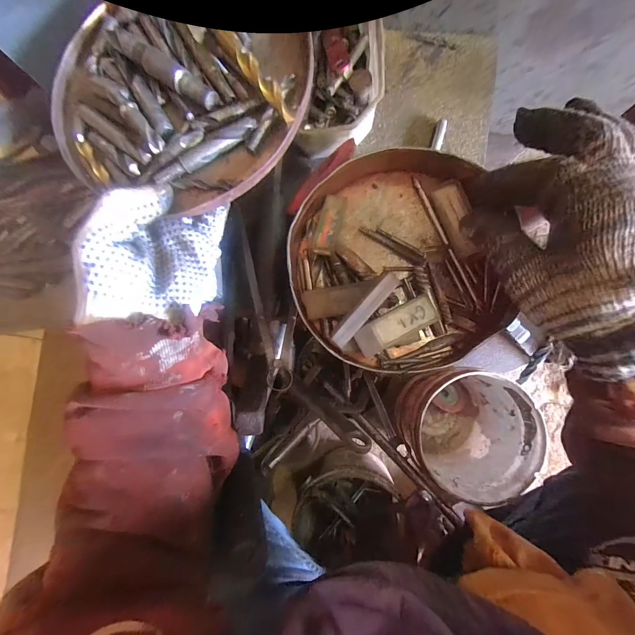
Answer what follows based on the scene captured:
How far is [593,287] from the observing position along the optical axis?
17.6 cm

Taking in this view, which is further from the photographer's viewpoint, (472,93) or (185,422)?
(472,93)

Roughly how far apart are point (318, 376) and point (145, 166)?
49.6cm

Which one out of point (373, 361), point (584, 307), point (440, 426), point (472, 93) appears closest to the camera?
point (584, 307)

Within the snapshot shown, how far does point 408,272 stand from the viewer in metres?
0.301

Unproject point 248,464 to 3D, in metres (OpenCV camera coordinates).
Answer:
(-0.072, 0.153, 0.311)

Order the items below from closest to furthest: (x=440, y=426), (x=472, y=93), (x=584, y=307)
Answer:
(x=584, y=307), (x=472, y=93), (x=440, y=426)

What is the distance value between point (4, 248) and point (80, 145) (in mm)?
140

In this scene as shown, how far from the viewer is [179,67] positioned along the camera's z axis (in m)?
0.212

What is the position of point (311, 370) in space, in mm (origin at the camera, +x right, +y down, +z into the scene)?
(-14, 113, 642)

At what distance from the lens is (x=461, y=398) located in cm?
60.8

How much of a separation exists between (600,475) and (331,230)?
31.7 cm

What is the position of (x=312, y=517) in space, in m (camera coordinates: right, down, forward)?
(-0.011, 0.389, 0.582)

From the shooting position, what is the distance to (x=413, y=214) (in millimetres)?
302

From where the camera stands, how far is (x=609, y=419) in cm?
19.8

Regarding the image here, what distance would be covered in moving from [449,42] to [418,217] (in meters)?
0.243

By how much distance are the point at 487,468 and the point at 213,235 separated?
57.8 centimetres

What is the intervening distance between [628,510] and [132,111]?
0.478 metres

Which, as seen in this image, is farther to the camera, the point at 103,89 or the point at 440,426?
the point at 440,426

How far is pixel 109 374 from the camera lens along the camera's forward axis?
0.201 metres

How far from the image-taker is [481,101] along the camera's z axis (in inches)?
14.07

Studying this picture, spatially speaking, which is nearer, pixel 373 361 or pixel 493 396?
pixel 373 361

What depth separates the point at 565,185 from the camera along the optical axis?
176 millimetres
